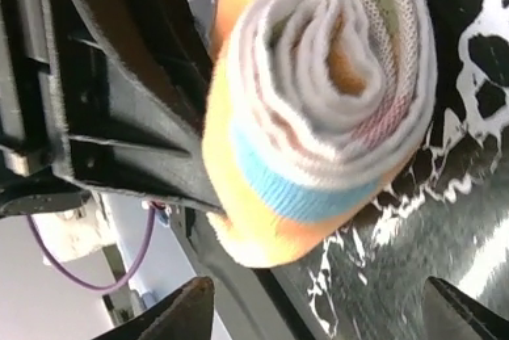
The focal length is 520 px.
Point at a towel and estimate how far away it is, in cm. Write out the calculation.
Location: (322, 97)
Edges: (214, 74), (433, 95)
Size in pixels = sqrt((433 - 214)^2 + (95 - 74)^2) = 220 px
Real size ≈ 6.0 cm
Distance = focal length * real size / size in pixels = 520 * 6.0 / 220 = 14.2 cm
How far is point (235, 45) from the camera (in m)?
0.13
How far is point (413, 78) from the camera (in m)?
0.13
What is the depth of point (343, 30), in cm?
13.2
